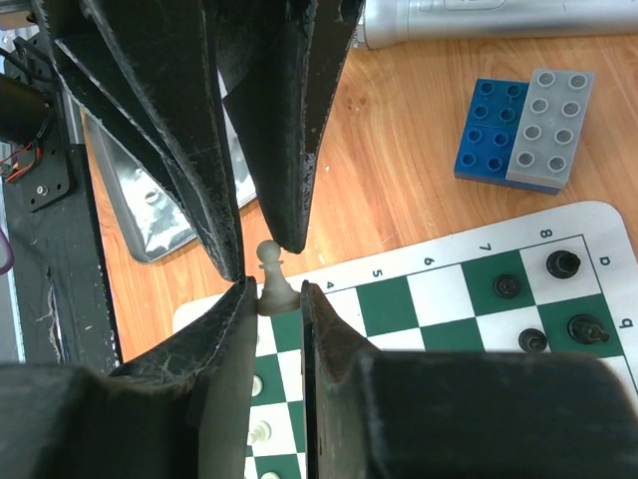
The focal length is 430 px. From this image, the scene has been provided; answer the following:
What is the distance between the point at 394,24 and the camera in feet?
0.965

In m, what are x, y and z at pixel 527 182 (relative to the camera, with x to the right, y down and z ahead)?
(0.127, -0.035, 0.267)

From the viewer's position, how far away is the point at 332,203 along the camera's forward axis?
1.088ft

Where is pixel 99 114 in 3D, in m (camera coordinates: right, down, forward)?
(-0.064, -0.037, 0.121)

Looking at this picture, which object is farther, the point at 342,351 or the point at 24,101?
the point at 24,101

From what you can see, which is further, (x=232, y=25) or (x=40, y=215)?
(x=40, y=215)

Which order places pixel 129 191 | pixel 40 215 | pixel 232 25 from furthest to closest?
pixel 40 215
pixel 129 191
pixel 232 25

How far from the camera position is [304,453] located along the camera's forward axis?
12.47 inches

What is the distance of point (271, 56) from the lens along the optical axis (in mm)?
103

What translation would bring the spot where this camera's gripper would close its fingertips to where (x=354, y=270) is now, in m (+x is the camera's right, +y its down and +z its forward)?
(0.040, 0.006, 0.170)

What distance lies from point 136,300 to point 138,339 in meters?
0.035

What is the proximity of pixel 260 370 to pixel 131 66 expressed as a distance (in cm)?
29.4

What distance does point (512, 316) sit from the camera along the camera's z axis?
28.1cm

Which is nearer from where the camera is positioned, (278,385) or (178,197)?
(178,197)

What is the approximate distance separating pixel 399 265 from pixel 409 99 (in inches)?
4.86

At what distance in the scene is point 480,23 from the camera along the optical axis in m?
0.281

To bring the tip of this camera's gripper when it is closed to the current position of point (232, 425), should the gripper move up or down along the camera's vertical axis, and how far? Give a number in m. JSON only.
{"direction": "down", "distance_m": 0.019}

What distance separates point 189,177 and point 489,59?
276mm

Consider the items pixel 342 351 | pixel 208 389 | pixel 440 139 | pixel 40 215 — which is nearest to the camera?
pixel 208 389

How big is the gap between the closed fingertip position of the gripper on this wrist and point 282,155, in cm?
5.1

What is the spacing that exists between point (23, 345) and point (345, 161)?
1.246ft

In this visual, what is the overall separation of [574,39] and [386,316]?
222 millimetres

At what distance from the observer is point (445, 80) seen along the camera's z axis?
12.30 inches

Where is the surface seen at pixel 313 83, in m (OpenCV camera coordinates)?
(-0.001, -0.037, 0.102)

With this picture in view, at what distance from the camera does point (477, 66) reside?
30.6 cm

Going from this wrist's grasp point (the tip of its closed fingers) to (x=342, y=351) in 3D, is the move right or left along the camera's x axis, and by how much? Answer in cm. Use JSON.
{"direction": "right", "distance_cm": 1.9}

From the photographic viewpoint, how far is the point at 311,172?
121 mm
